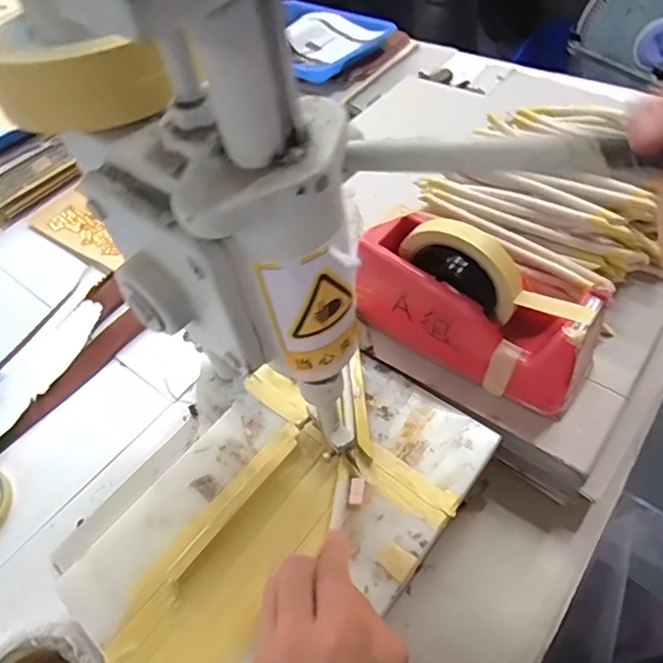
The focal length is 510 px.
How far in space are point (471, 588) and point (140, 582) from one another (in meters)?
0.249

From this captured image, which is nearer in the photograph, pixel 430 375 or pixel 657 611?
pixel 430 375

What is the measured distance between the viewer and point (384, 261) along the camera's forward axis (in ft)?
1.356

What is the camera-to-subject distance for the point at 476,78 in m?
0.796

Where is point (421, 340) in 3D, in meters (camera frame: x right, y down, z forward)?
(0.078, 0.007, 0.438)

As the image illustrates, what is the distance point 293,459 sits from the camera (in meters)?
0.408

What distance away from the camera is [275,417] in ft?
1.430

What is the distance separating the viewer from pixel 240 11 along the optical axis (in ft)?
0.507

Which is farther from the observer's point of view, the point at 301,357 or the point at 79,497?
the point at 79,497

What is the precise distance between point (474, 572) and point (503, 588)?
0.93 inches

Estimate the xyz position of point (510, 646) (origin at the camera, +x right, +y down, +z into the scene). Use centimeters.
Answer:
(13.1, 23.0, 37.1)

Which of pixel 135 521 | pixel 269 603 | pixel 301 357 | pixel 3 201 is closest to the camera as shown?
pixel 301 357

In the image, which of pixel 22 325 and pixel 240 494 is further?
pixel 22 325

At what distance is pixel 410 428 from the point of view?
16.42 inches

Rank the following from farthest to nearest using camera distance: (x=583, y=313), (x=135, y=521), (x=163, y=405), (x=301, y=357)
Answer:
1. (x=163, y=405)
2. (x=135, y=521)
3. (x=583, y=313)
4. (x=301, y=357)

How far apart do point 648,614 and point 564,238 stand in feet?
1.315

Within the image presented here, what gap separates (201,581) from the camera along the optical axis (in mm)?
361

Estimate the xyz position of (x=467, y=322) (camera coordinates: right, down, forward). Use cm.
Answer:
(10.5, -0.7, 39.3)

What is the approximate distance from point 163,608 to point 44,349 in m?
0.340

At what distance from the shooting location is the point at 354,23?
0.880m

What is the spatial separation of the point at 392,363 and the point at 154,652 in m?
0.279

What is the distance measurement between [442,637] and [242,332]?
0.947 ft

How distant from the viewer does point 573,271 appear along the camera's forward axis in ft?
1.411
